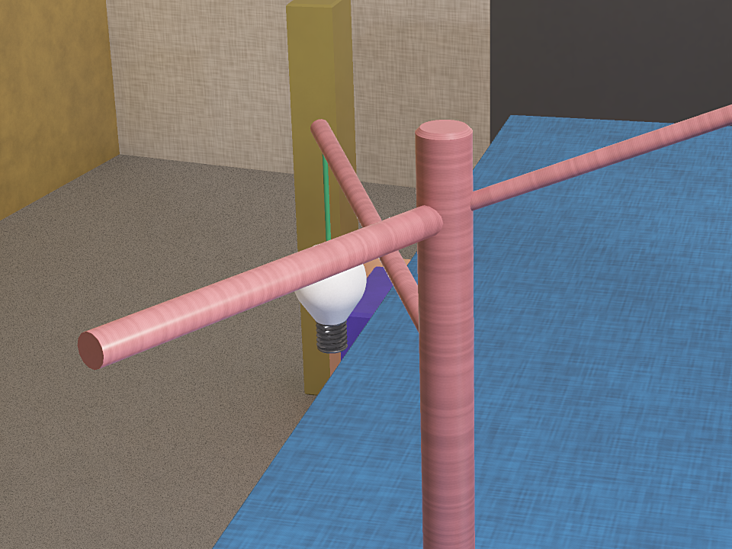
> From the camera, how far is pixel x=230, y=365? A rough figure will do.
3.2 meters
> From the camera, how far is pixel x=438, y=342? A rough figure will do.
0.7 meters
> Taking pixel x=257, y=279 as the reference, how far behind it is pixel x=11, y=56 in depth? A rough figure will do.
3.4 meters
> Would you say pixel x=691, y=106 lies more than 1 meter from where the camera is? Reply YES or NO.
YES
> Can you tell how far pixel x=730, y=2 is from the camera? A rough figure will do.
2.8 meters
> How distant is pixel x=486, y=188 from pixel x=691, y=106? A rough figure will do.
2.2 meters
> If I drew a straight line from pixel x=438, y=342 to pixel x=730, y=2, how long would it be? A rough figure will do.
2.2 meters
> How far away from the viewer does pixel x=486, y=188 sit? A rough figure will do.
0.7 meters
